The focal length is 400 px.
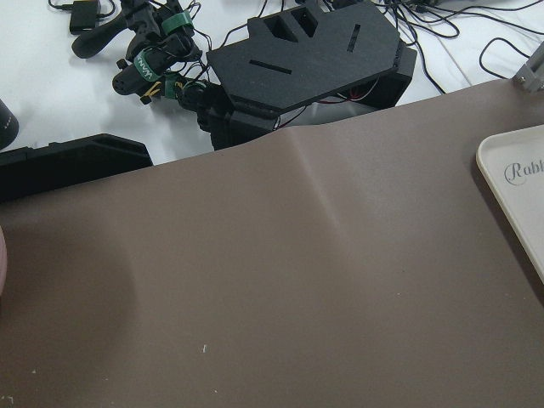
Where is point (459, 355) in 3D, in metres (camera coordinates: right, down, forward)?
(0.172, 0.137, 0.363)

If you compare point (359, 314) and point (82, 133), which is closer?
point (359, 314)

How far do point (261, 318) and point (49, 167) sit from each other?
0.849 ft

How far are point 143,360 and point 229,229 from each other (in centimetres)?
14.5

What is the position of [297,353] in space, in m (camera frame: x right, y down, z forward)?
(0.022, 0.133, 0.357)

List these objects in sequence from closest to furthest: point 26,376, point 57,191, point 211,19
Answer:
point 26,376 → point 57,191 → point 211,19

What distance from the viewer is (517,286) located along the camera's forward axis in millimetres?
394

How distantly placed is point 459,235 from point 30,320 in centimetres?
42.7

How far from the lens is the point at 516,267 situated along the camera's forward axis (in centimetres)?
40.3

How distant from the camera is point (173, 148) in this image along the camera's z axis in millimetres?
569

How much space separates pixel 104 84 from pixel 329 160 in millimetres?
389

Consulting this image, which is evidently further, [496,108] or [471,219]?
[496,108]

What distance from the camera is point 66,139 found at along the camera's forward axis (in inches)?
22.34

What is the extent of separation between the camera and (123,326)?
36.0 cm

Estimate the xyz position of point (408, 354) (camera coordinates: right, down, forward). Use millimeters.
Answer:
(124, 136, 361)

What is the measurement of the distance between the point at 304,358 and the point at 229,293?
0.091 metres

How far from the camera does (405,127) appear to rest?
474mm

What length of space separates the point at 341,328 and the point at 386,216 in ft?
0.424

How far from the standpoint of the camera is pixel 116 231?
1.313ft

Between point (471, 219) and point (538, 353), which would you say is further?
point (471, 219)

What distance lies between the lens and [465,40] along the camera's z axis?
0.699 meters

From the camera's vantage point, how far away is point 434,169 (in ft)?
1.476

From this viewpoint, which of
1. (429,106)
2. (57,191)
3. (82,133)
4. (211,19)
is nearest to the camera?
(57,191)
